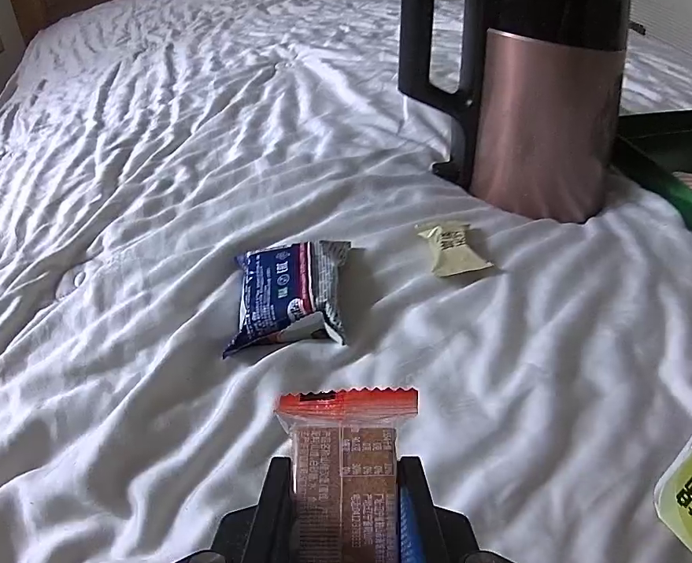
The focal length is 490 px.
How far back from the spot at pixel (x=397, y=550) is the spot at pixel (x=539, y=250) along the optical axis?
Answer:
230 mm
what is distance of the spot at pixel (x=131, y=12) to the camera
Answer:
1103 mm
Tell me which of the spot at pixel (x=503, y=31) and the spot at pixel (x=313, y=183) sits nearer to the lens.
Answer:
The spot at pixel (x=503, y=31)
Give me the depth of the spot at pixel (x=108, y=4).
Answer:
1179 mm
So how far away from us is the spot at pixel (x=641, y=362) in this picture?
Answer:
247 mm
